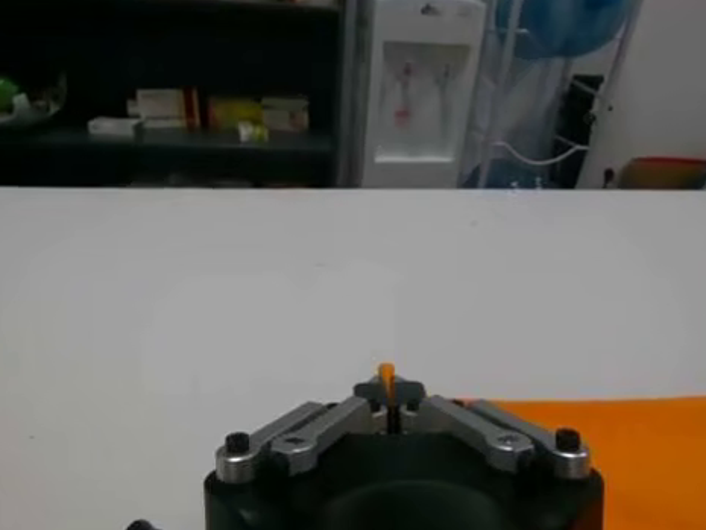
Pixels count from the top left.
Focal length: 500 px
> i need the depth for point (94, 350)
About 25.9 cm from the camera.
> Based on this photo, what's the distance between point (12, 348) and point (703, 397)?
Roughly 35.7 cm.
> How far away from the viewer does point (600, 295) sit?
Around 32.7 cm.
